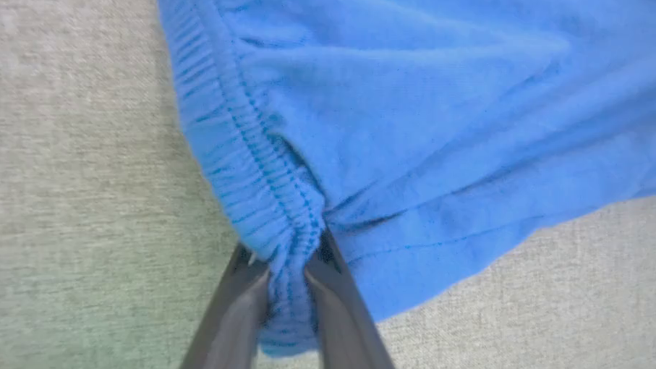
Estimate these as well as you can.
How long would a straight line from the gathered waistband at pixel (240, 136) to point (135, 4) be?

6.1 cm

i need the depth for point (255, 196)

10.0 cm

What distance separates the gathered waistband at pixel (240, 136) from the camera?

10.3 cm

How far from the camera would you say point (386, 1) is?

13.2 cm

How far away does point (8, 350) sit from the point where this was shot?

9.1 cm

Of the two, point (76, 47) and point (588, 18), which is closest to the camera?

Point (76, 47)

Along the viewing direction, how far away is point (135, 4)?

11.2 cm

What is the distance between the camera and point (469, 359)?

15.4 cm

